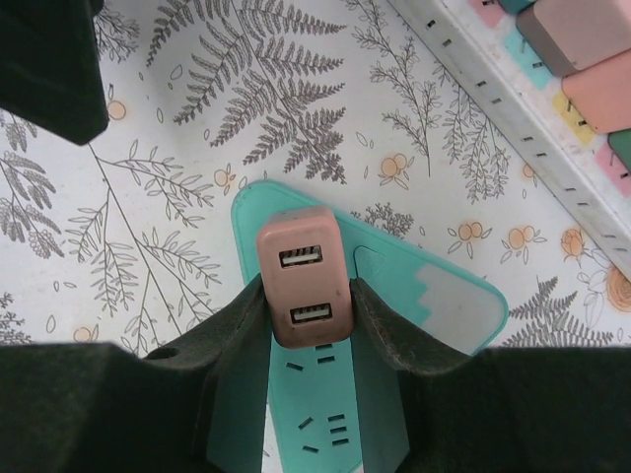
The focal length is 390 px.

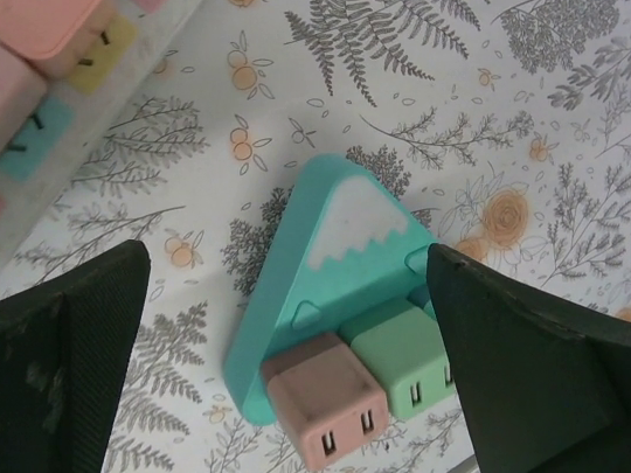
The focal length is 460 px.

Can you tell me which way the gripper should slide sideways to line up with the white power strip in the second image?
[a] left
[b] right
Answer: a
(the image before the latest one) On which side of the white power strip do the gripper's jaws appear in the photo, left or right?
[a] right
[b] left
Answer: b
